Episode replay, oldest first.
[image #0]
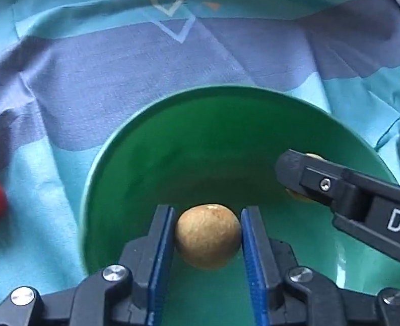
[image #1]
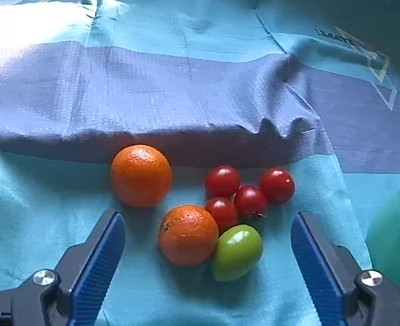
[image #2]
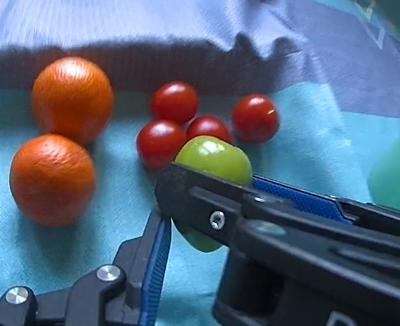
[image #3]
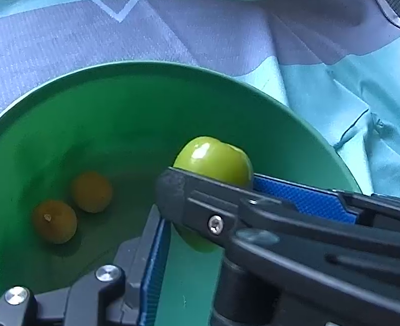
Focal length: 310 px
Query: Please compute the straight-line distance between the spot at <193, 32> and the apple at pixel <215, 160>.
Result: approximately 27.2 centimeters
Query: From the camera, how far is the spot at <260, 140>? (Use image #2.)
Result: approximately 19.2 centimeters
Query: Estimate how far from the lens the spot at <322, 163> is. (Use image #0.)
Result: approximately 12.3 centimeters
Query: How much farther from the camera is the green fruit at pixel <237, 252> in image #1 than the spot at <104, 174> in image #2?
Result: 3.8 centimeters
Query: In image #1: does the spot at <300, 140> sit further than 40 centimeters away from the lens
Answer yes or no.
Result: no
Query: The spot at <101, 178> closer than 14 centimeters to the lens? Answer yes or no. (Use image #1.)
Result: no
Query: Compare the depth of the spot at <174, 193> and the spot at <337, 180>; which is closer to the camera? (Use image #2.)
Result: the spot at <174, 193>
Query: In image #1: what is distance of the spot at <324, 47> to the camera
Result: approximately 40.9 centimeters
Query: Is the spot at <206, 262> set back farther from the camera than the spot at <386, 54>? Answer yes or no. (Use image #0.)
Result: no
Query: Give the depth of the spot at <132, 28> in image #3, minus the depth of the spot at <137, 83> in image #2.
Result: 11.9 centimeters
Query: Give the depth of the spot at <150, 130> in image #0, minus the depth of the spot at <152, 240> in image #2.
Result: 10.9 centimeters
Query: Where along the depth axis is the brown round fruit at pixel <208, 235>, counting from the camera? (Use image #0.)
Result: approximately 11.0 centimeters
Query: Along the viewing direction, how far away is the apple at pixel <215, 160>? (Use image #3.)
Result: approximately 11.2 centimeters
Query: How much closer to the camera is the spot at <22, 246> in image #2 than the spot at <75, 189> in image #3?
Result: 4.5 centimeters
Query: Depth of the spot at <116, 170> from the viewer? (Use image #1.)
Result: approximately 20.7 centimeters
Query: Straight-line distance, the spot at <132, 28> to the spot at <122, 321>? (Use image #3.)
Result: approximately 30.1 centimeters
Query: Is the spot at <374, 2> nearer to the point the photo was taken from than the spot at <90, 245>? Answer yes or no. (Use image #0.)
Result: no
